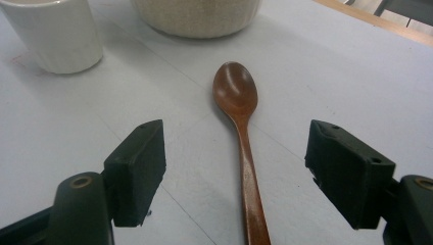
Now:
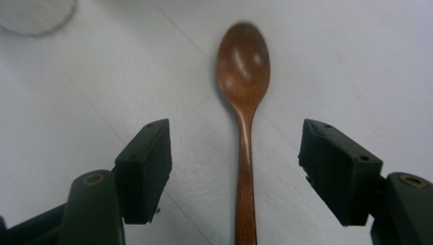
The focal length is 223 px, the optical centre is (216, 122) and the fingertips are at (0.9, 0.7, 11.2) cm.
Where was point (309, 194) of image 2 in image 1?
[313, 192]
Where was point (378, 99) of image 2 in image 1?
[351, 115]
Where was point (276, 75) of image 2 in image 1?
[262, 99]
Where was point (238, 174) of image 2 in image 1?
[240, 175]
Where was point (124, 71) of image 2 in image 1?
[135, 98]
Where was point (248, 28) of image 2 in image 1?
[236, 64]
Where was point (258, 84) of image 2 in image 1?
[249, 98]
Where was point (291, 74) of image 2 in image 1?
[275, 97]
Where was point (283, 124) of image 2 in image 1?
[275, 132]
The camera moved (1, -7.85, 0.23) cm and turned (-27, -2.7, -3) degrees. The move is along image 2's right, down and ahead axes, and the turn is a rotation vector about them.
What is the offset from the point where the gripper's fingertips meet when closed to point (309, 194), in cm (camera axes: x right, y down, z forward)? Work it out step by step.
In image 1: (313, 192)
Lens distortion: small
Without the rotation = (313, 192) rotated by (27, 2.7, 3) degrees = (321, 90)
Shift in y = 90 - 194 = -104 px
Pixels from centre = 90 - 122 = -32 px
Depth = (focal length · move down - pixels from centre · move ahead) / shift = (223 · (-7.85) - (-32) · 0.23) / (-104) = (-1750.55 - (-7.36)) / (-104) = -1743.19 / (-104) = 16.8 cm
Right of the camera ≈ 7.1 cm
Down from the camera ≈ 5.5 cm
Offset = (right, down, depth) - fingertips = (7.1, 5.5, 16.8) - (0.9, 0.7, 11.2) = (6.2, 4.8, 5.6) cm
Between the fingers? no
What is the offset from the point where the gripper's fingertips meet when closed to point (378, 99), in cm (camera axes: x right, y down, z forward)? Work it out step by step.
In image 1: (351, 115)
Lens distortion: small
Without the rotation = (351, 115) rotated by (27, 2.7, 3) degrees = (389, 6)
Shift in y = 6 - 99 = -93 px
Pixels from centre = 6 - 122 = -116 px
Depth = (focal length · move down - pixels from centre · move ahead) / shift = (223 · (-7.85) - (-116) · 0.23) / (-93) = (-1750.55 - (-26.68)) / (-93) = -1723.87 / (-93) = 18.5 cm
Right of the camera ≈ 13.6 cm
Down from the camera ≈ -1.9 cm
Offset = (right, down, depth) - fingertips = (13.6, -1.9, 18.5) - (0.9, 0.7, 11.2) = (12.7, -2.6, 7.3) cm
Between the fingers? no
